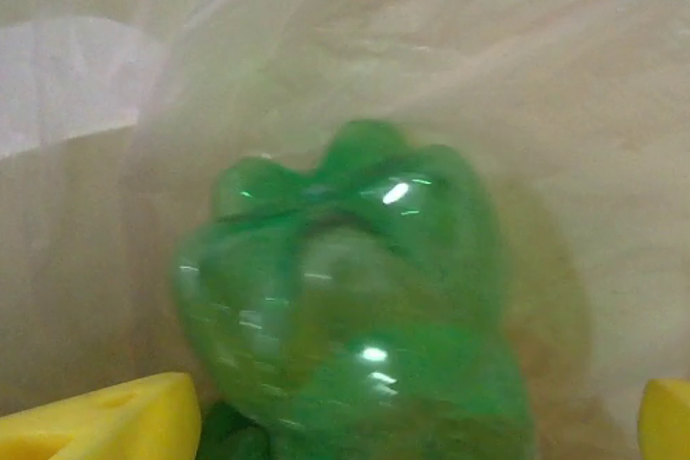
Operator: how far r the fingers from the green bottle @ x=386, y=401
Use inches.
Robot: 0.6 in.
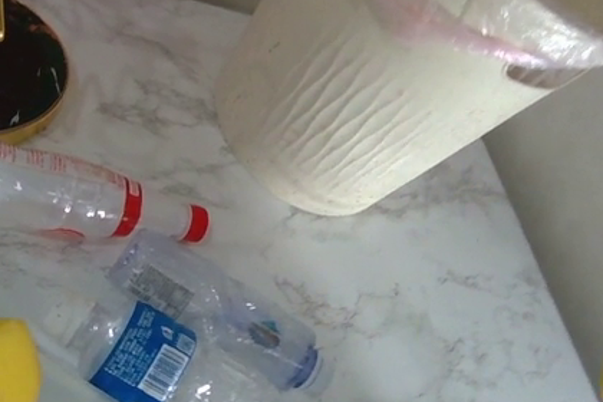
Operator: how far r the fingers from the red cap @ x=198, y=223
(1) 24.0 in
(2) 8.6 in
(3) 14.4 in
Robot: (3)
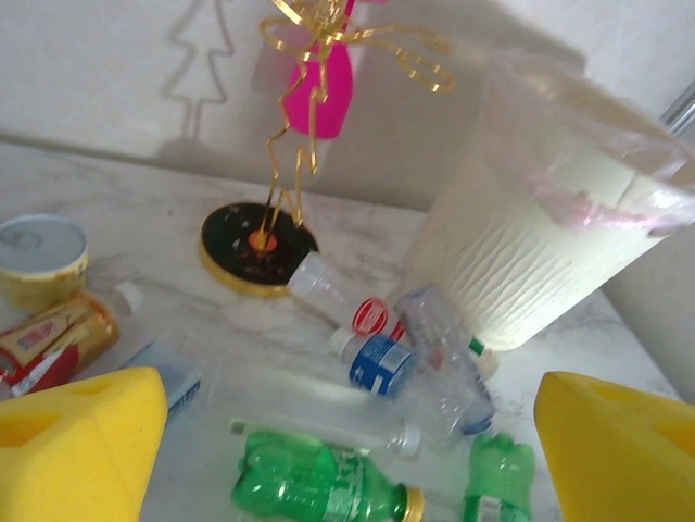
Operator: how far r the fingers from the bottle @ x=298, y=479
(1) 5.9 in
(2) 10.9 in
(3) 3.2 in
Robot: (2)
